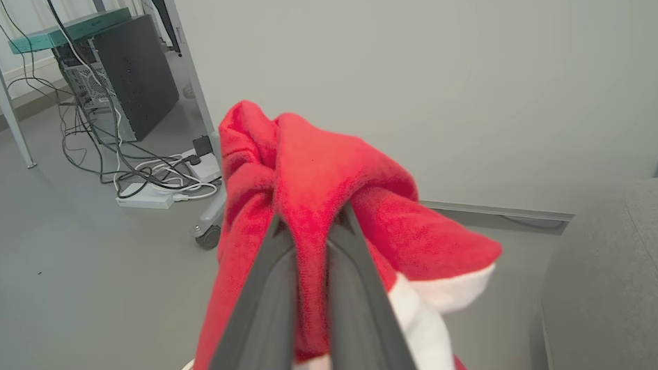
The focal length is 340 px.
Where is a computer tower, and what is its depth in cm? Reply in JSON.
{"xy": [122, 53], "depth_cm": 145.7}
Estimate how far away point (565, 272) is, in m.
0.426
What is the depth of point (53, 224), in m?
1.067
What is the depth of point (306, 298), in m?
0.074
